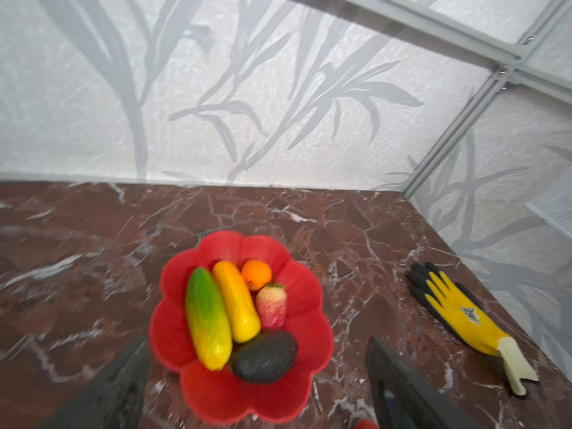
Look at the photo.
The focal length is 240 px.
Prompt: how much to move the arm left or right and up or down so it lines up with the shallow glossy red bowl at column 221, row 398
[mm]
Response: Left: 39 millimeters, down: 213 millimeters.

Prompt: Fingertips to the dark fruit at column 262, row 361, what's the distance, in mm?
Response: 240 millimeters.

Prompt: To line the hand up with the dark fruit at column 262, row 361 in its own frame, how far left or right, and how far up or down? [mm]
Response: Right: 9 millimeters, down: 202 millimeters.

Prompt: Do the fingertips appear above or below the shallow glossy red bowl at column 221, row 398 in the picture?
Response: Above.

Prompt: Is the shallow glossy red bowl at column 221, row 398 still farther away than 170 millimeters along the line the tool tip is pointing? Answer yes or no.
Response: No.

